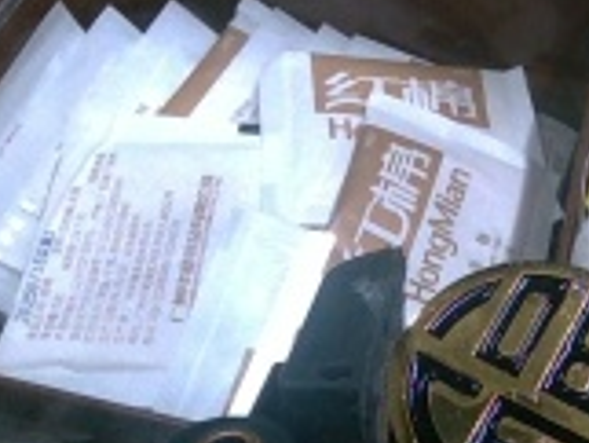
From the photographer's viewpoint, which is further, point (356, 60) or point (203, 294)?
point (356, 60)

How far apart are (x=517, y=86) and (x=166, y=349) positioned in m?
0.110

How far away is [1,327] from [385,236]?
7.8 centimetres

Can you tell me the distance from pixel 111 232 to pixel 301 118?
48mm

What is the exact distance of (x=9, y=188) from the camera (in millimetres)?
183

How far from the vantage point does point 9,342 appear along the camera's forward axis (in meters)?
0.163

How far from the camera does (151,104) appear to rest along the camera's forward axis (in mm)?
199

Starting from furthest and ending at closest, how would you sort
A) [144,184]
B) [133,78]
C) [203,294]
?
1. [133,78]
2. [144,184]
3. [203,294]

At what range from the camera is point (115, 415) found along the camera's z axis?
0.131 metres

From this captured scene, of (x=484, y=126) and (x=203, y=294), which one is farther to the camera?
(x=484, y=126)

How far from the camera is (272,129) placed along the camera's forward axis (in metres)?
0.186

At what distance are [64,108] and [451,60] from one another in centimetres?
9.7

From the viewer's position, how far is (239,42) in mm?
212

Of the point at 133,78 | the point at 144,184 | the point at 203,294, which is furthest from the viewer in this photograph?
the point at 133,78

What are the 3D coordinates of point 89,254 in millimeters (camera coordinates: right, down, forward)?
(-40, 7, 172)

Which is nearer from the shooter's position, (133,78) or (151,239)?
(151,239)

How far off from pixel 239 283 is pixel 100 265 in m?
0.031

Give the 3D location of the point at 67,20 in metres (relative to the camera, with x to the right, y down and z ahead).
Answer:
(-0.050, -0.045, 0.200)

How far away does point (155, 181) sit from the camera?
181 millimetres

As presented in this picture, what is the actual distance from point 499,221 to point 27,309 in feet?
0.320

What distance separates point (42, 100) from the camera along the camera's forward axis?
0.634 feet

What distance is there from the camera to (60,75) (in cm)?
19.7

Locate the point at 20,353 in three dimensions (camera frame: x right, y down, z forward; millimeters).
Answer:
(-51, 25, 162)
